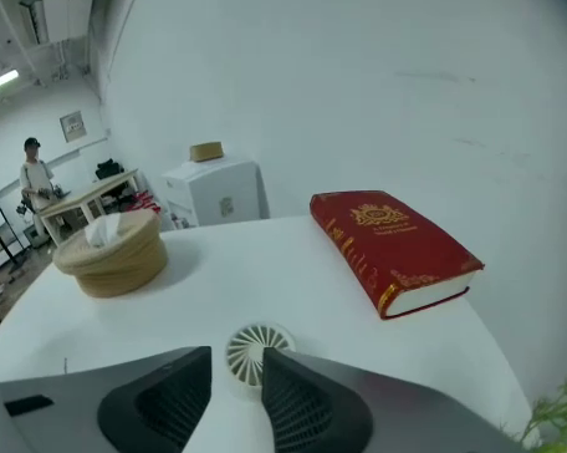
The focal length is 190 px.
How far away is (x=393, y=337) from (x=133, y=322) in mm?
346

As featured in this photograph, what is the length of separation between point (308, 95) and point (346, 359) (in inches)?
22.97

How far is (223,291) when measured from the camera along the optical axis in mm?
251

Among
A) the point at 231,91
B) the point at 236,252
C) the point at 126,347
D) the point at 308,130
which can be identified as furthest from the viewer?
the point at 231,91

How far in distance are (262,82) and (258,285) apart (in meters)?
0.614

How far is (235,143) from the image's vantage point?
74.3 cm

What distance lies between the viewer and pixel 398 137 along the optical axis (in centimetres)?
40.0

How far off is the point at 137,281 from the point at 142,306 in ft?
0.148

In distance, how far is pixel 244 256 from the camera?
32.6cm

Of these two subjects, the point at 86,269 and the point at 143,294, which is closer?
the point at 86,269

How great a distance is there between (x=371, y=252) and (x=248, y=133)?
0.621 m

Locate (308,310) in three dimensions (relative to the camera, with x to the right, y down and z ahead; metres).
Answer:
(0.036, 0.107, 0.232)

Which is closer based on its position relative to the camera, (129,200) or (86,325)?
(86,325)

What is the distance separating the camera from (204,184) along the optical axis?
1.826 feet

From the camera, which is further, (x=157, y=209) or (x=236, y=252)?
(x=157, y=209)

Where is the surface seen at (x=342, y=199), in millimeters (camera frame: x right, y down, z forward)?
(123, -56, 399)

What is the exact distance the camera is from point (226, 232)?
1.296 feet

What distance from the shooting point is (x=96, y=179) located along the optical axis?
3021 millimetres

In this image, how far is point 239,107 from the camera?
25.47 inches

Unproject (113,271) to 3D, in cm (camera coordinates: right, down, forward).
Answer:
(-24.7, 6.1, 20.0)

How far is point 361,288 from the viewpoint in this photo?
10.63 inches

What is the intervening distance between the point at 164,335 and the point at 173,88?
4.017 ft

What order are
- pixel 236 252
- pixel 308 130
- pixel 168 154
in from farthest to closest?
pixel 168 154, pixel 308 130, pixel 236 252
